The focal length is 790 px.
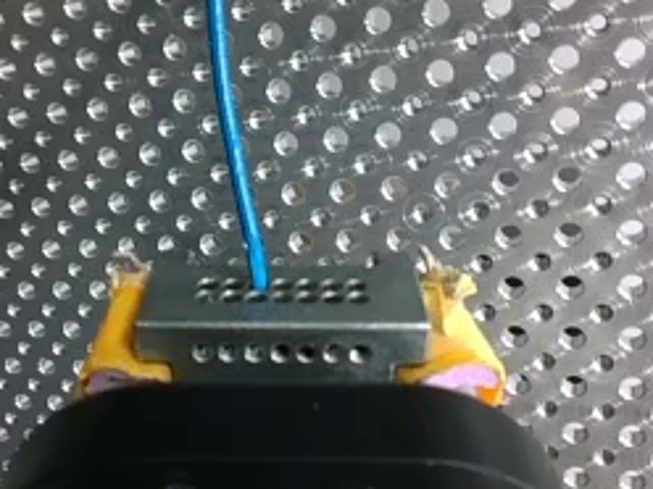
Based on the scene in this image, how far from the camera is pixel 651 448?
30.1 centimetres

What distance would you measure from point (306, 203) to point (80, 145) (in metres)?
0.10

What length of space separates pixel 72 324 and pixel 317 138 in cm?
15.6

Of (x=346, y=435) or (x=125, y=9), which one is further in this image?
(x=125, y=9)

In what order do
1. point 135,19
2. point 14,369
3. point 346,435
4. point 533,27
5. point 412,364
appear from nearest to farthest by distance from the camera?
point 346,435 → point 412,364 → point 533,27 → point 135,19 → point 14,369

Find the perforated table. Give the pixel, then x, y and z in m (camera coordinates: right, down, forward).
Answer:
(577, 127), at (0.084, -0.039, 0.270)

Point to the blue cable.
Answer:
(230, 101)

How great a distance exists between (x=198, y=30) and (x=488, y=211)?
12.7 centimetres

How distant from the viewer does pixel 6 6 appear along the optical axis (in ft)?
1.04

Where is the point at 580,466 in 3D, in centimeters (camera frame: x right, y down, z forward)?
(9.8, 8.6, 31.3)

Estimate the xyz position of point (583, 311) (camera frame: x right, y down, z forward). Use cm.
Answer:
(9.2, 2.4, 29.0)

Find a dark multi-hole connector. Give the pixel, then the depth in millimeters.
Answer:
(277, 353), 119 millimeters

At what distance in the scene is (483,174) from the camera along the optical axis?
0.931 feet

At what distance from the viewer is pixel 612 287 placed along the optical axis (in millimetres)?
285

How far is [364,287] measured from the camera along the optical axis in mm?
126

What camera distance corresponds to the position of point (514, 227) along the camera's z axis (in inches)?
11.31

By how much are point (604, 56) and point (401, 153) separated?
0.241 ft

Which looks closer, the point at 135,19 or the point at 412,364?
the point at 412,364

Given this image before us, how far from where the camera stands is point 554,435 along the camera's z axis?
311 mm

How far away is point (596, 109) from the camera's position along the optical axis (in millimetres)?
266
